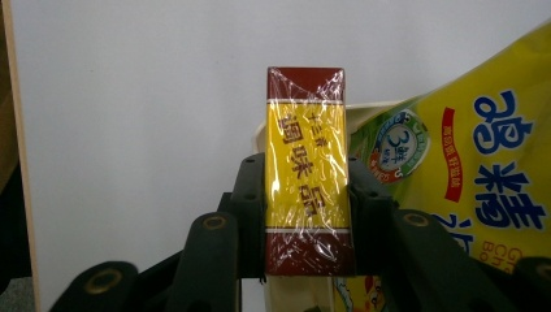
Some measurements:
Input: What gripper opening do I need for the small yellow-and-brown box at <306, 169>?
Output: approx. 0.025 meters
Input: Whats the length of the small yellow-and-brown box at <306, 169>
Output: approx. 0.063 meters
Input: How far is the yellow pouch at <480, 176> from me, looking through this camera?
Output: approx. 0.085 meters
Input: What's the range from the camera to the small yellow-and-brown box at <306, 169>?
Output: approx. 0.087 meters
